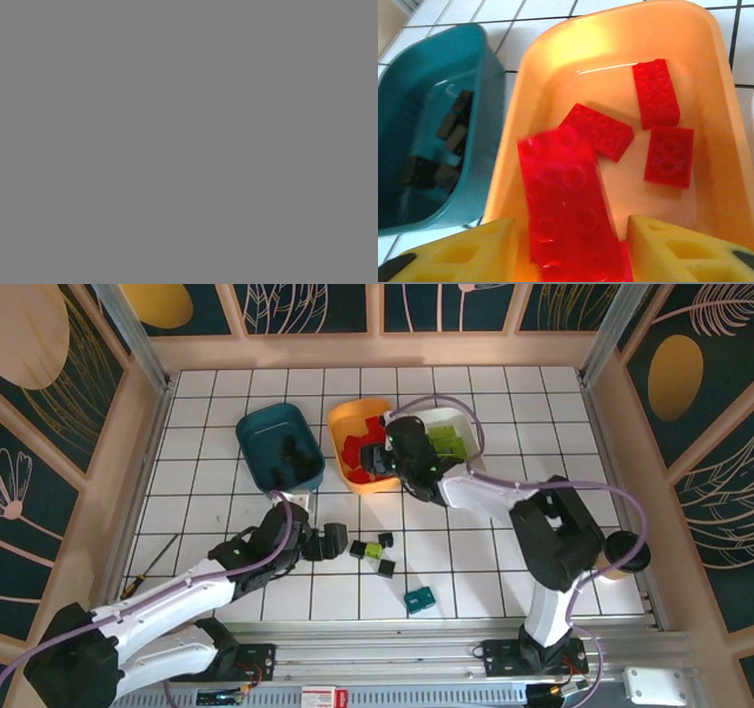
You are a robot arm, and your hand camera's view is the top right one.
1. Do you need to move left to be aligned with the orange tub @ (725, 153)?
No
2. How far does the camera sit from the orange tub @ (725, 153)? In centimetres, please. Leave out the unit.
14.2
